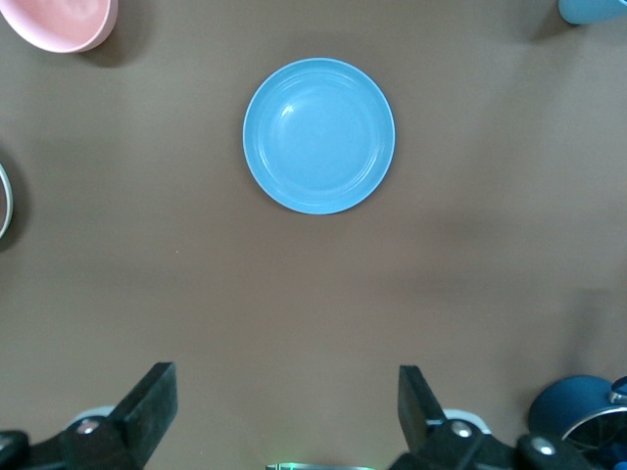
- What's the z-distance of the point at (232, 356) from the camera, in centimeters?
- About 61.1cm
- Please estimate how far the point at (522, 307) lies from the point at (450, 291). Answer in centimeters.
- About 11.6cm
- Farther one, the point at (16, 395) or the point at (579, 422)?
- The point at (16, 395)
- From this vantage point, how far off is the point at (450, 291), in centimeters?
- About 57.0cm
